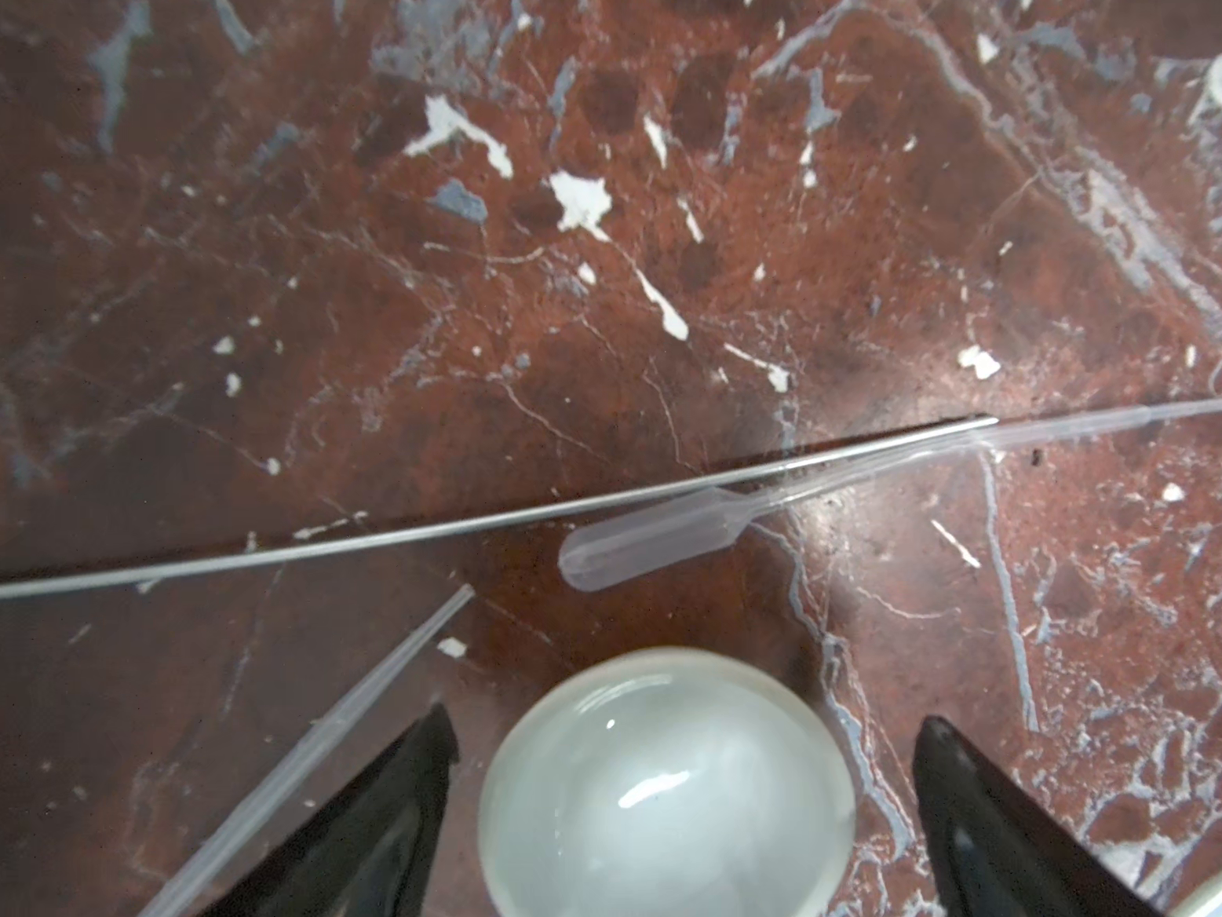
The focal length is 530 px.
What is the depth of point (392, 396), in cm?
9.5
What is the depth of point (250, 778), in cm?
10.6
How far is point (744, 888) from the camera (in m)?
0.10
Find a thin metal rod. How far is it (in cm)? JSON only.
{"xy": [209, 564], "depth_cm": 9.7}
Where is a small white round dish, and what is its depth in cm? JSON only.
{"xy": [670, 800], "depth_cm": 10.1}
